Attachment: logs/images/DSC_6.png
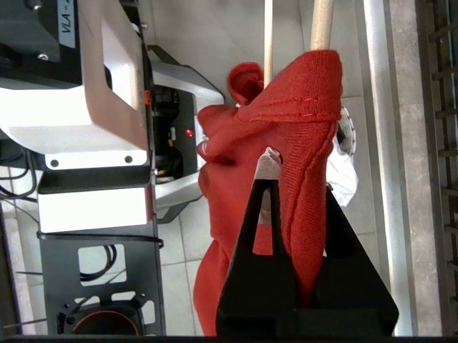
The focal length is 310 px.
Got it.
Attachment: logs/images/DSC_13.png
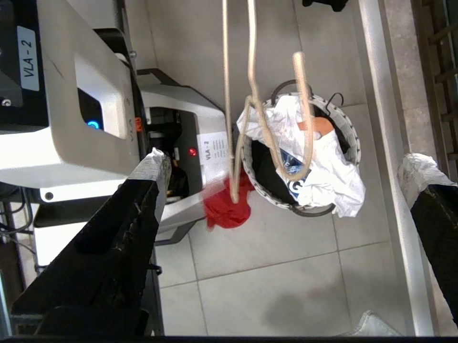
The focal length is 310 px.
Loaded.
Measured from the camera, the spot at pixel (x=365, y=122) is 1.3 m away.
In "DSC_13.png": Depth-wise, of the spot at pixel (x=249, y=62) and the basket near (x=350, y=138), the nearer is the basket near (x=350, y=138).
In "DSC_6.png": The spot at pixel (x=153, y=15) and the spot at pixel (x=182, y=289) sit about 1.1 m from each other.
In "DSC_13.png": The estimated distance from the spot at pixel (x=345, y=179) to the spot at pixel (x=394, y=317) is 0.8 m.
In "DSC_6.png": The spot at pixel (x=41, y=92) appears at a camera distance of 0.2 m.
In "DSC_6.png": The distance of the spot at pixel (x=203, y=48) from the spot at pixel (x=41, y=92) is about 1.1 m.
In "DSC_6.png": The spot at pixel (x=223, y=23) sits 1.3 m from the camera.
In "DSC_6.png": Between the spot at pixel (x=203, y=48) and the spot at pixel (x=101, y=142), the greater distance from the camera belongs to the spot at pixel (x=203, y=48).
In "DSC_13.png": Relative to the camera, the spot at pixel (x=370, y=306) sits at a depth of 1.2 m.
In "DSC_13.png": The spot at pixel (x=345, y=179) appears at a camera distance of 0.9 m.
